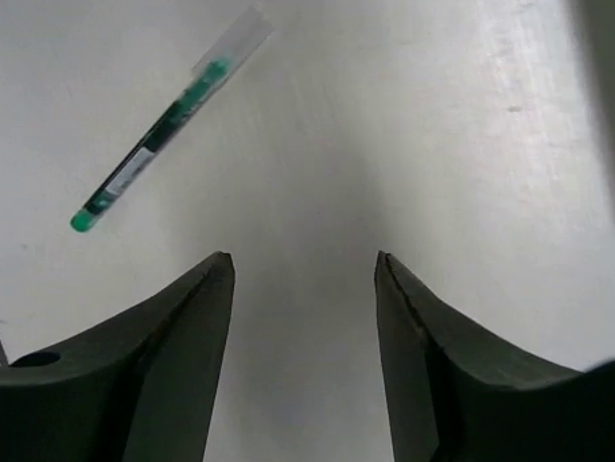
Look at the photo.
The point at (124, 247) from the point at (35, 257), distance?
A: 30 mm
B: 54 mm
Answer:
B
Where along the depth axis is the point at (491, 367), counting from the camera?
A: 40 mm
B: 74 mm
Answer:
B
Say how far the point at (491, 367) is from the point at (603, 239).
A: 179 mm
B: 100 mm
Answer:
A
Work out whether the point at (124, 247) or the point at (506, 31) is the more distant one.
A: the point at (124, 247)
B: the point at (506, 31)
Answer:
A
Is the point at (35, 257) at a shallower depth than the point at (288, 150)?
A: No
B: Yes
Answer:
A
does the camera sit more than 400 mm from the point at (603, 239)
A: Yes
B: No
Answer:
B
